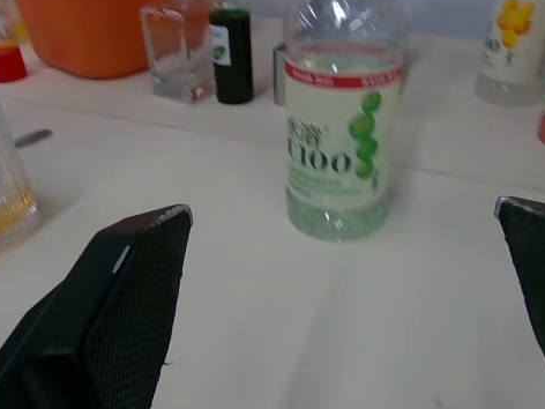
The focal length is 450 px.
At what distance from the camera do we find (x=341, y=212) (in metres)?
0.262

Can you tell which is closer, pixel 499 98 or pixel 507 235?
pixel 507 235

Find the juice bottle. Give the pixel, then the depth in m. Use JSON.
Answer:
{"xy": [343, 129], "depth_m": 0.233}

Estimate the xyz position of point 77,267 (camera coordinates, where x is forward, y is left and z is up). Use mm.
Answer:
(70, 29, -9)

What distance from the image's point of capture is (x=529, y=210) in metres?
0.087

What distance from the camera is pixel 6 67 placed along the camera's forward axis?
49.6cm

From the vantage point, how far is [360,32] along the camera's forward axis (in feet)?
0.687

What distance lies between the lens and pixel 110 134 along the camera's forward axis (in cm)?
39.5

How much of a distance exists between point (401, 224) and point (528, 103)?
250 mm

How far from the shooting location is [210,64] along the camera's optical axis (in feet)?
1.447

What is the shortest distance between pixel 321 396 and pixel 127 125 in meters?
0.304

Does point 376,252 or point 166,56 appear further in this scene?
point 166,56

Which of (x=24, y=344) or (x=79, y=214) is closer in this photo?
(x=24, y=344)

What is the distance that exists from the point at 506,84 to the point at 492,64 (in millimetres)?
24

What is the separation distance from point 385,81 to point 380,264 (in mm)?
101

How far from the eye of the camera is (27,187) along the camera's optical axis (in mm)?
287

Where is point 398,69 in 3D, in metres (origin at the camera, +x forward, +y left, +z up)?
(0.230, -0.067, 0.071)

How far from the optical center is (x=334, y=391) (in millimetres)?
194
